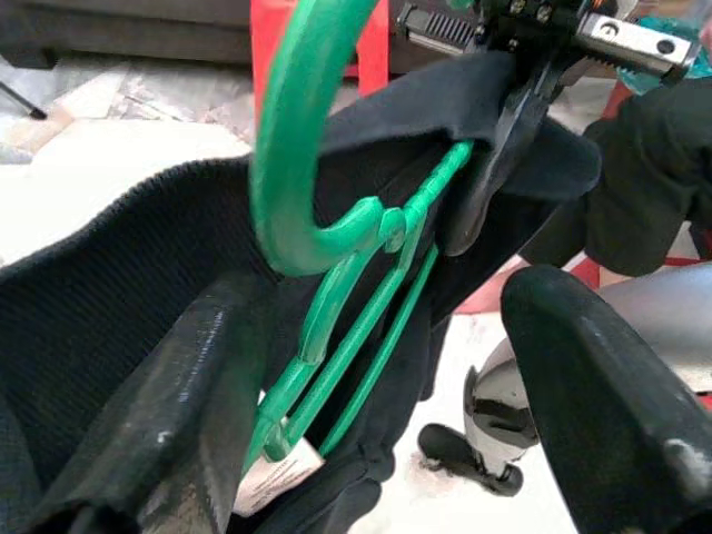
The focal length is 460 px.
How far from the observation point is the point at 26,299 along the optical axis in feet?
0.256

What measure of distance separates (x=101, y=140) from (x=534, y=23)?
114.6 centimetres

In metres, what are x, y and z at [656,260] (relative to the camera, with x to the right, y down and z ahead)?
(0.411, -0.008, 0.616)

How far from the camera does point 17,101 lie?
111.8cm

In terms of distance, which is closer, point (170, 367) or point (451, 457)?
point (170, 367)

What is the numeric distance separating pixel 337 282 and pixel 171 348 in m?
0.042

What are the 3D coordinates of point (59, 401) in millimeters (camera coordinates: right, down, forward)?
(-58, 26, 86)

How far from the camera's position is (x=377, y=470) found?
0.774 feet

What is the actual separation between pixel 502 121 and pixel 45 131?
123.9cm

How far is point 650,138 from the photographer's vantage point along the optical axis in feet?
1.696

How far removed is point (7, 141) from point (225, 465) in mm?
1313

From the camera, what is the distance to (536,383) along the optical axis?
3.39 inches

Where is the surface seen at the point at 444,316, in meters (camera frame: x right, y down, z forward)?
(0.053, 0.031, 0.280)

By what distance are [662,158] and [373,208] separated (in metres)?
0.561

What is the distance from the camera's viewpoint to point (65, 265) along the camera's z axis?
0.262ft

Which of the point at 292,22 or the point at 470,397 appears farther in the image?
the point at 470,397

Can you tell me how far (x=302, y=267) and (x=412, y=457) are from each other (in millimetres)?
773

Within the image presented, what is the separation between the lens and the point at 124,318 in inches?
3.50

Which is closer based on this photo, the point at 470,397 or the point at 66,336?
the point at 66,336

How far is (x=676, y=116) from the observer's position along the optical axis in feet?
1.616

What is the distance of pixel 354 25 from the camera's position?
2.36 inches

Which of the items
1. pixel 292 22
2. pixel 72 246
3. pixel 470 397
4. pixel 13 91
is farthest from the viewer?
pixel 13 91

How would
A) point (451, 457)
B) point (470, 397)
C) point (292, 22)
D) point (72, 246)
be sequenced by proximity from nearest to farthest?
point (292, 22)
point (72, 246)
point (470, 397)
point (451, 457)
